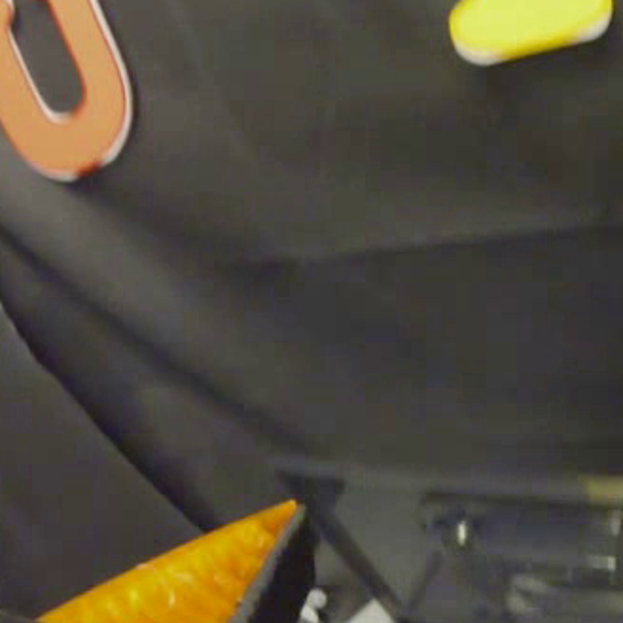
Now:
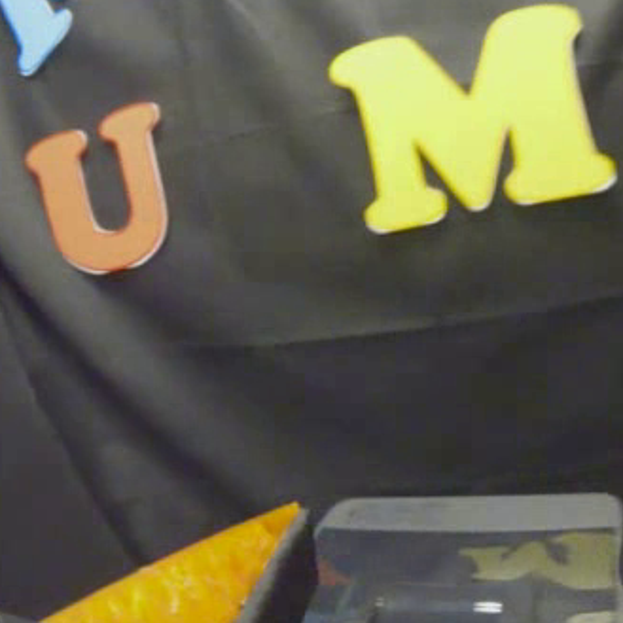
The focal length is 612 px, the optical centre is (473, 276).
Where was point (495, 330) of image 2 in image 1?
out of view
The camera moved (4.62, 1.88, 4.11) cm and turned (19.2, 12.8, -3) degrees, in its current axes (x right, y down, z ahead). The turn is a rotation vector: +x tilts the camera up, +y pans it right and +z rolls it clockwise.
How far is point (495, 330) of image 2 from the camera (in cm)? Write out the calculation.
Match in image 1: out of view, so can't triangulate
Depth by eye: about 43.9 cm
